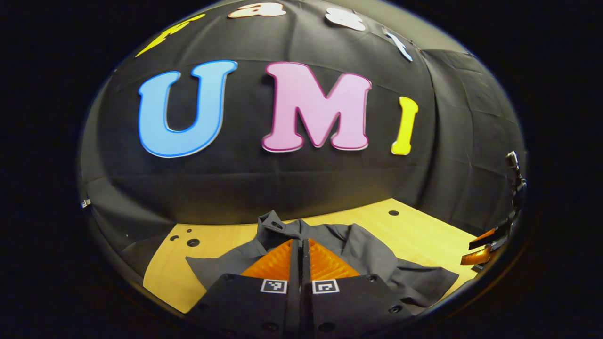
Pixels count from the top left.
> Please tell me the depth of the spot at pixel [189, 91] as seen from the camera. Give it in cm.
The range from the camera to the spot at pixel [189, 91] is 27.2cm.
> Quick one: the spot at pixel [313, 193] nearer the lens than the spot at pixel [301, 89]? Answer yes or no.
no
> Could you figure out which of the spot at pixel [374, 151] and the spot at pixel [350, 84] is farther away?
Comparing the spot at pixel [350, 84] and the spot at pixel [374, 151], the more distant object is the spot at pixel [374, 151].
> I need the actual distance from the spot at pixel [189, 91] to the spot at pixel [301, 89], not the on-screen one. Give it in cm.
Measured point to point, the spot at pixel [189, 91] and the spot at pixel [301, 89] are 32.7cm apart.
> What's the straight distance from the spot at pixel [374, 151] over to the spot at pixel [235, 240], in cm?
The distance separating the spot at pixel [374, 151] and the spot at pixel [235, 240] is roughly 62.2cm.
